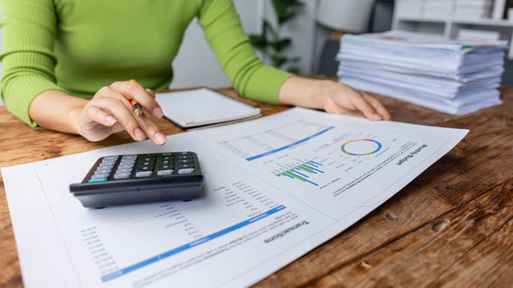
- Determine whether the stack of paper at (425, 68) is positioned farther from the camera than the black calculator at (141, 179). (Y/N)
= Y.
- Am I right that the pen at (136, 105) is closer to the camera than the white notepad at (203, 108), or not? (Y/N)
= Y.
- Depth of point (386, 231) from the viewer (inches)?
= 15.3
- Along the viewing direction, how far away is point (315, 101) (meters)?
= 0.746
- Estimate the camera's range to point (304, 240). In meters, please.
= 0.368
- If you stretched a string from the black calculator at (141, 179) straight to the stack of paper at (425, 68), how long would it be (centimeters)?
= 60.4
